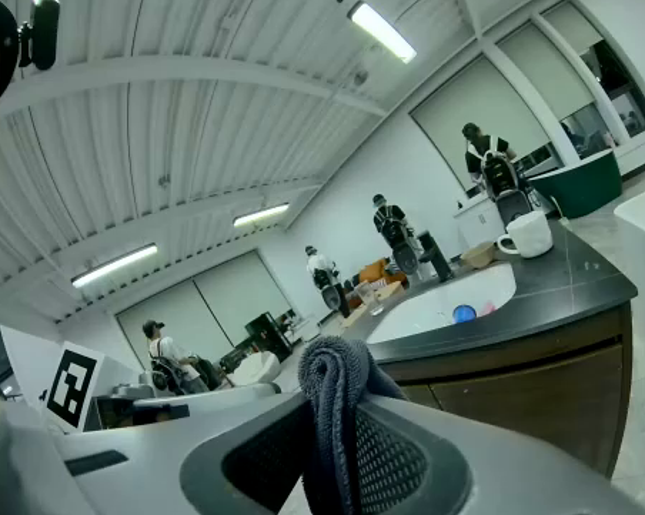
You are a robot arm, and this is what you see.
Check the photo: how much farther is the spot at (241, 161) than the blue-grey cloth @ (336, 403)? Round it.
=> ~9 feet.
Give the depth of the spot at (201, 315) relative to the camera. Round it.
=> ~14 feet.
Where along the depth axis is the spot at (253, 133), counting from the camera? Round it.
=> ~8 feet.
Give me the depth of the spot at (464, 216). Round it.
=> ~9 feet.
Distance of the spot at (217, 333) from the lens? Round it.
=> ~14 feet.
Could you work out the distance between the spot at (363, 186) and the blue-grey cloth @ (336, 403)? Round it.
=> ~15 feet.
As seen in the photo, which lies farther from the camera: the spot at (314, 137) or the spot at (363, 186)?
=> The spot at (363, 186).
